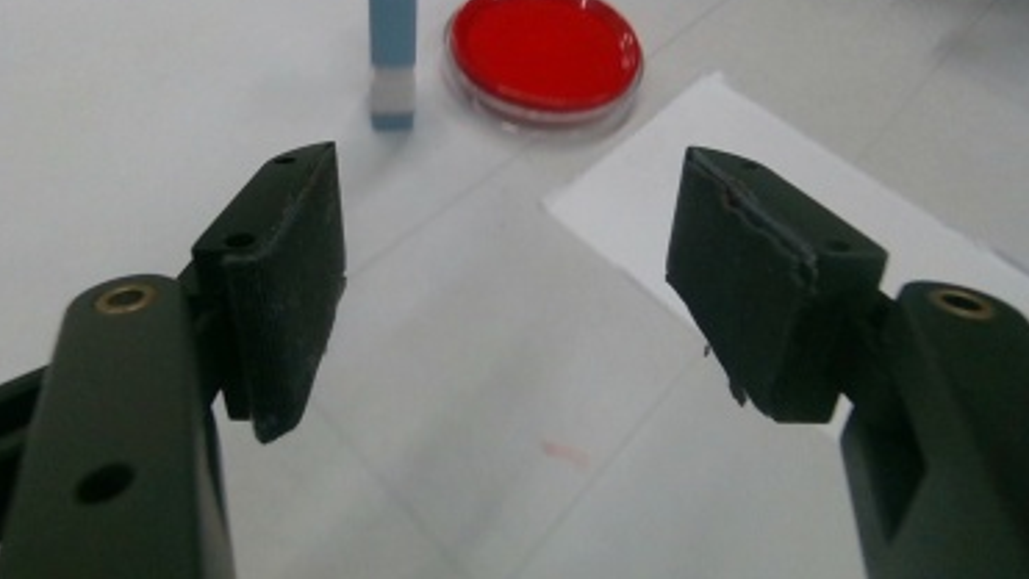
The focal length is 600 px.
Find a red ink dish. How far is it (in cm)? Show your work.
Pixel: (545, 48)
Endpoints: (454, 28), (639, 65)
Apparent span = √((639 - 454)² + (65 - 28)²) = 189 px
Real span ≈ 7.3 cm
Distance = focal length · real span / apparent span = 600 · 7.3 / 189 = 23.2 cm
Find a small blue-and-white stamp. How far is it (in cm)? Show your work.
Pixel: (392, 37)
Endpoints: (371, 40), (415, 39)
Apparent span = √((415 - 371)² + (40 - 39)²) = 44 px
Real span ≈ 1.4 cm
Distance = focal length · real span / apparent span = 600 · 1.4 / 44 = 19.1 cm
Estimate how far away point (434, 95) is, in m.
0.235
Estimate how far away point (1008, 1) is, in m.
0.308
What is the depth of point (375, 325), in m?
0.180
